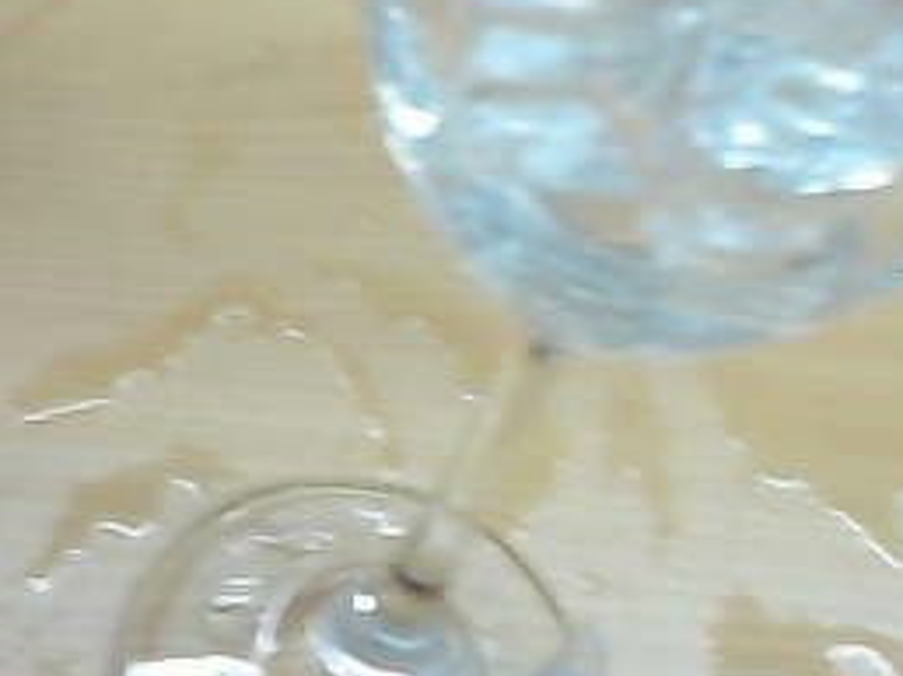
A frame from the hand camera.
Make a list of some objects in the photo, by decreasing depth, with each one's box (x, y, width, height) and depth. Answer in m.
ice cube: [640, 168, 224, 154], 0.152 m
ice cube: [458, 91, 182, 105], 0.150 m
ice cube: [466, 21, 115, 70], 0.149 m

